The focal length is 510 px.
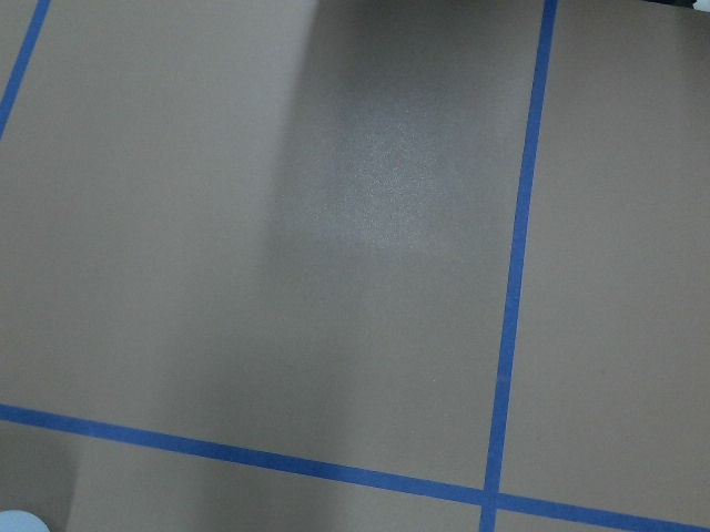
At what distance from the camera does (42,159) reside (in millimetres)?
379

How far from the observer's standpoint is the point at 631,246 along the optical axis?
37.4 cm

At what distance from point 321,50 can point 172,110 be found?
12.4 cm

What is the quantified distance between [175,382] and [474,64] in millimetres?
326

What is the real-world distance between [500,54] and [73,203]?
34.4cm

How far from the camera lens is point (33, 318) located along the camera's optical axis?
355 millimetres

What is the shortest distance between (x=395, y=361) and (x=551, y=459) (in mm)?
122

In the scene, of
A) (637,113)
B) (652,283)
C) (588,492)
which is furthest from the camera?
(637,113)

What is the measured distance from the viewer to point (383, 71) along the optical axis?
1.312ft

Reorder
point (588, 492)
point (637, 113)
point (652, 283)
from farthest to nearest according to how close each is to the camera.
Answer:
point (637, 113)
point (652, 283)
point (588, 492)

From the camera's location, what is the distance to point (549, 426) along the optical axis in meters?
0.347

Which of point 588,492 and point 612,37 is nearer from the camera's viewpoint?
point 588,492

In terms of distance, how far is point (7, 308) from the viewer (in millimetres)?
355

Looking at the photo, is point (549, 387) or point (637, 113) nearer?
point (549, 387)

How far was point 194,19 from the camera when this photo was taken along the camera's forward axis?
0.406 meters

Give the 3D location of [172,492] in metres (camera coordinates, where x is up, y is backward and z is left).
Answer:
(-0.149, -0.333, 0.119)

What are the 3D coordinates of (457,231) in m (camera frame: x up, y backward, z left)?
(0.024, -0.374, -0.075)

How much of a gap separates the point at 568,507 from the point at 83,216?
0.391 m

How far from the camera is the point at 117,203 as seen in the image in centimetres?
37.3

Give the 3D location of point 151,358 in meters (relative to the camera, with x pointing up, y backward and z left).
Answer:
(-0.065, -0.350, 0.140)

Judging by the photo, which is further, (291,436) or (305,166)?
(305,166)

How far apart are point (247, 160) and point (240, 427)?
0.191 meters

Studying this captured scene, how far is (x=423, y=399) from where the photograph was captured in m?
0.349
